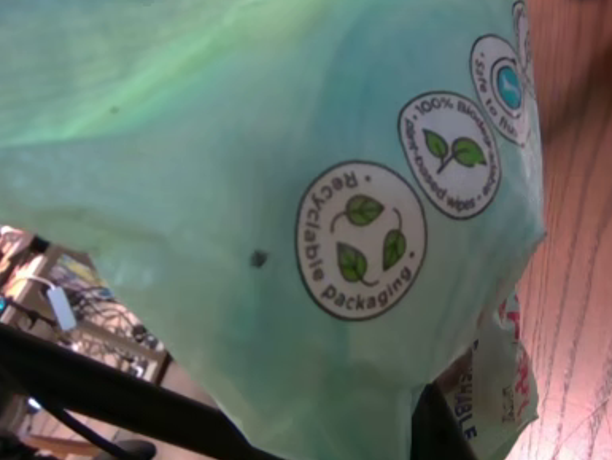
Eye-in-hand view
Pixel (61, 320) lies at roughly 1391 mm from the camera.
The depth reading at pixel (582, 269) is 272 mm.
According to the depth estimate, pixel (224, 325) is 66 mm from the camera.
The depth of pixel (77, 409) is 233 mm.
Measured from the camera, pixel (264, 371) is 67 mm away.
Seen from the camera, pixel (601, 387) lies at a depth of 232 mm.
